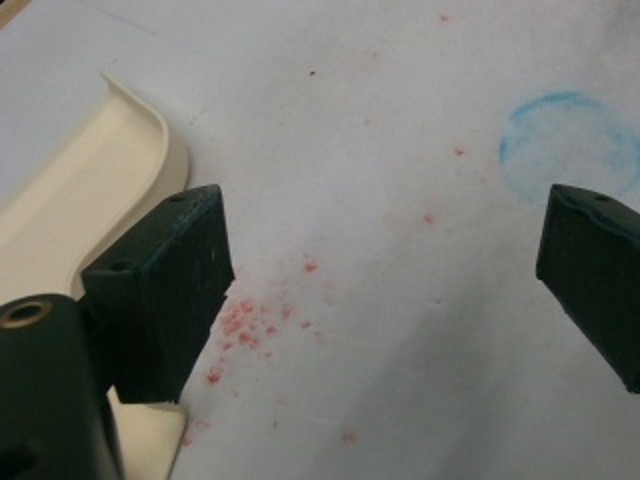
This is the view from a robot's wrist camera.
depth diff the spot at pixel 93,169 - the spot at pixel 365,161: 0.06 meters
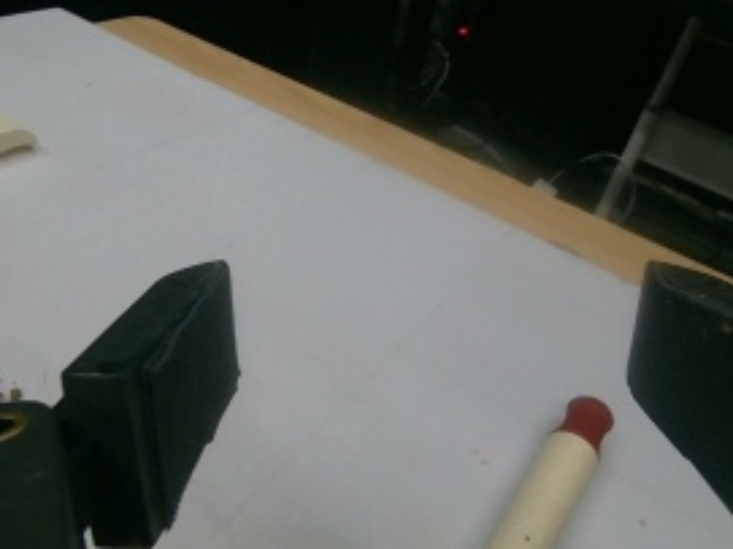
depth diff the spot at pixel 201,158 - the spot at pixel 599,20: -1.13 meters
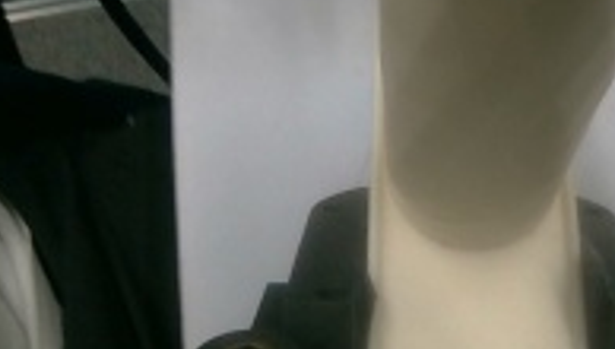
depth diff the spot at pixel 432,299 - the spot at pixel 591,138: -0.13 meters
